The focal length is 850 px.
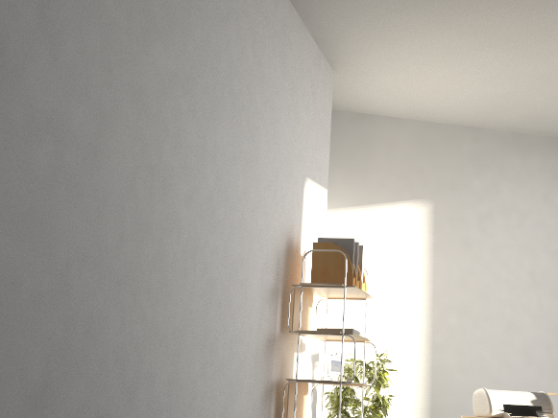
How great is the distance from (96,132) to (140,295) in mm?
643

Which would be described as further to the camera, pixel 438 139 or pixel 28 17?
pixel 438 139

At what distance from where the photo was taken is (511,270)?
6726mm

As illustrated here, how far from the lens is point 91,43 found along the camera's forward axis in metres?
2.71

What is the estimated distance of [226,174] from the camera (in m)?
3.88

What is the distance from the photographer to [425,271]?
6.60 m

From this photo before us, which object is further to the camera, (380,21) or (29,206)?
(380,21)

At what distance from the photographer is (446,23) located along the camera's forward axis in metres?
5.00

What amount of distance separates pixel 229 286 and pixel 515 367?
3.46 metres

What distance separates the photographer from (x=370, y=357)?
6393mm

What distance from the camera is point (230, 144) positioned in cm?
392

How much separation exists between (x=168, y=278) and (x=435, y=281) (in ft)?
12.1

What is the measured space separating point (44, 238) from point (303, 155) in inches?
112

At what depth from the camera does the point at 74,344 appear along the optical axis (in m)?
2.64

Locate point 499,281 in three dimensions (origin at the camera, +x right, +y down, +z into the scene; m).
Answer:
(1.74, 0.57, 6.69)

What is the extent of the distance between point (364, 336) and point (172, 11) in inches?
98.2

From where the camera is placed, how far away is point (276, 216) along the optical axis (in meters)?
4.61

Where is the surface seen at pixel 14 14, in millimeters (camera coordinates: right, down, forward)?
(-714, -527, 2316)

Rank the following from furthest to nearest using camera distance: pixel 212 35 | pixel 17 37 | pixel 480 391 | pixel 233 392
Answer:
pixel 480 391 → pixel 233 392 → pixel 212 35 → pixel 17 37

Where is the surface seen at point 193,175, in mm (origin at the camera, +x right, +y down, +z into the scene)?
(-350, -137, 3515)

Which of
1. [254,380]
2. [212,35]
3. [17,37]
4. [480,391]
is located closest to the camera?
[17,37]

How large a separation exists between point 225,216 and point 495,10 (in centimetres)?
210
